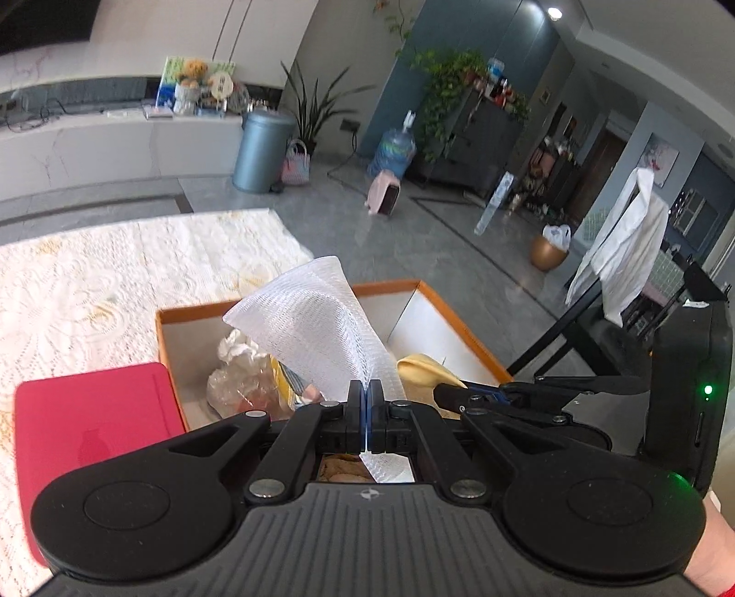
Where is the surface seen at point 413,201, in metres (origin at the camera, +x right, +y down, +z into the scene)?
(0.306, -0.750, 2.325)

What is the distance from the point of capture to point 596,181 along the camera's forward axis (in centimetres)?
420.2

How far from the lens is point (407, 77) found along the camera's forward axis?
2055 mm

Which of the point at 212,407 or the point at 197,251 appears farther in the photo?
the point at 197,251

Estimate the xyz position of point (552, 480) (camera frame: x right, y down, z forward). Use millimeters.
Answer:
(37, 35, 57)

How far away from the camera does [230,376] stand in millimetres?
271

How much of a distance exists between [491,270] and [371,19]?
1.77m

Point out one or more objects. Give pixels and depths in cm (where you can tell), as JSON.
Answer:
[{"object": "orange-rimmed box", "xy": [459, 317]}, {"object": "white mesh foam sheet", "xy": [316, 325]}, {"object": "yellow cloth", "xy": [427, 370], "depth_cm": 23.1}, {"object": "dark chair", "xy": [597, 331], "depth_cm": 85.1}, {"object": "lace cloth", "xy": [115, 276]}, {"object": "red flat lid", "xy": [92, 426], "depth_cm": 12.8}]

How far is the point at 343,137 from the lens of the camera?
7.220ft

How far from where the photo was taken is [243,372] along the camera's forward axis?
10.38 inches

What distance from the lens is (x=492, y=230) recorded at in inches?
102.96

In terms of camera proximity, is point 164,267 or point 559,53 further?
point 559,53

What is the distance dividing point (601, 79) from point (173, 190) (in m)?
5.01

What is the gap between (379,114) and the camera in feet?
7.21

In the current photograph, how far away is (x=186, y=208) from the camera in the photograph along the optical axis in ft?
4.13

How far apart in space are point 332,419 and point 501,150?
139.45 inches

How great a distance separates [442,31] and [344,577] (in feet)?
9.26

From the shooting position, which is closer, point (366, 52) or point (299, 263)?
point (299, 263)
